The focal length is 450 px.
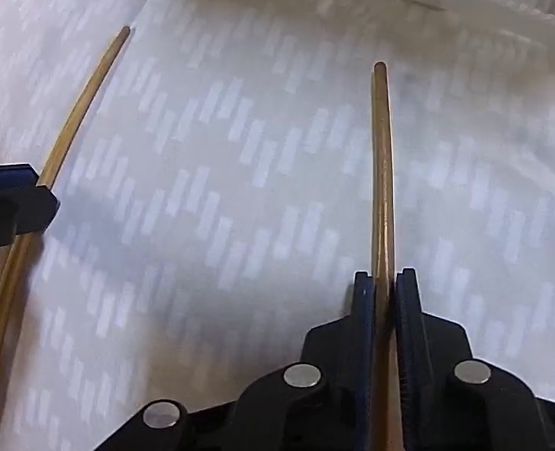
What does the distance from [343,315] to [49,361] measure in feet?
0.385

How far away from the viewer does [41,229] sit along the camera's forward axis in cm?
16.2

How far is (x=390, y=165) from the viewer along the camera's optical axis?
13.7 centimetres

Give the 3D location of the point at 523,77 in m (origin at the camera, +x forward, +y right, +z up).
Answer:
(0.131, 0.083, 0.051)

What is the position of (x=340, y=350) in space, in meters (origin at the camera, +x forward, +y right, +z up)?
(0.089, 0.012, -0.026)

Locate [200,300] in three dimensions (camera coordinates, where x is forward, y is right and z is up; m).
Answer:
(0.145, -0.026, -0.024)

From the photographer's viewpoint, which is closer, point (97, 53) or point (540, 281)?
point (540, 281)

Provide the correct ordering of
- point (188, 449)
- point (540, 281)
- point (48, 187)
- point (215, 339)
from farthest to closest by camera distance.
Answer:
1. point (48, 187)
2. point (215, 339)
3. point (540, 281)
4. point (188, 449)

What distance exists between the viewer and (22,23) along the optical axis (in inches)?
7.93

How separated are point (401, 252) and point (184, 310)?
0.072 meters

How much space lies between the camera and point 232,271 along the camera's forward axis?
144 millimetres

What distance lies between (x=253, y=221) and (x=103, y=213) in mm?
60

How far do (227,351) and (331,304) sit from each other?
0.037m

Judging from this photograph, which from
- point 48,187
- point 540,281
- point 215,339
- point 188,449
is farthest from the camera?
point 48,187

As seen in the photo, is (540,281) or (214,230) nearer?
(540,281)

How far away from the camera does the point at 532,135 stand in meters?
0.127

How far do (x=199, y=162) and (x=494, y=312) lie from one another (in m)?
0.108

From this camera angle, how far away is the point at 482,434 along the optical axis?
6.2 cm

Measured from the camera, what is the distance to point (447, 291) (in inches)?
4.95

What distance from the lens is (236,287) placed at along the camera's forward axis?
0.467 ft

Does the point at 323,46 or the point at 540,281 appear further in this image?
the point at 323,46

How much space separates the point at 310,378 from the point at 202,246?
0.078m

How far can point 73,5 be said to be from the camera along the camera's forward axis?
0.631 ft
